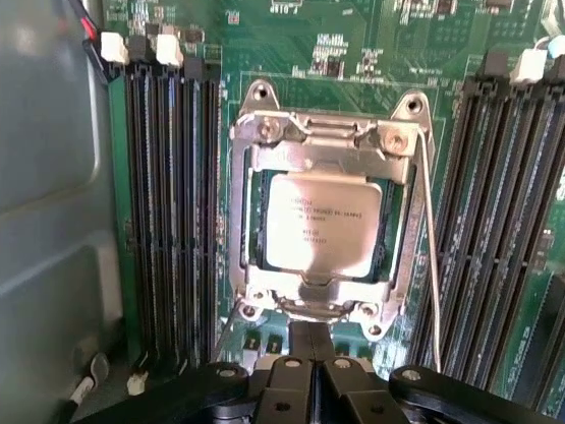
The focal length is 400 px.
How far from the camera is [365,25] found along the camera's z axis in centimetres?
14.2

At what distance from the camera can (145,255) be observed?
18.0 centimetres

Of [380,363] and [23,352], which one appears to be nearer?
[23,352]

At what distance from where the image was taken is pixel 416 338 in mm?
171

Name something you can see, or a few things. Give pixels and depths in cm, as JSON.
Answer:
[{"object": "cpu", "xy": [319, 225], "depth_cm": 15.7}, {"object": "socket", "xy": [245, 237], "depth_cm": 16.9}]

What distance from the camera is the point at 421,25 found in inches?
5.47

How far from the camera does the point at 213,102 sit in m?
0.154

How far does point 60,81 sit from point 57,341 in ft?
0.326

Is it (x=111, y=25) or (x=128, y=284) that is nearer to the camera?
(x=111, y=25)

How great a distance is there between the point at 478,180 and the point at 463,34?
51mm

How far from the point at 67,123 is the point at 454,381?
0.151 meters

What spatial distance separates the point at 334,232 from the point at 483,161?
60 mm

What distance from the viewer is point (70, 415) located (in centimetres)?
16.5

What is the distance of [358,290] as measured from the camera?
164mm

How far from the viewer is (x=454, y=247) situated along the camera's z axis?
15.6 centimetres

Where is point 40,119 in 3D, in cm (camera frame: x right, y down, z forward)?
(-8.1, -3.1, 13.2)

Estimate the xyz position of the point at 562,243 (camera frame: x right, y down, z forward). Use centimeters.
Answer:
(10.7, 1.2, 15.3)

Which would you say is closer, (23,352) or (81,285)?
(23,352)
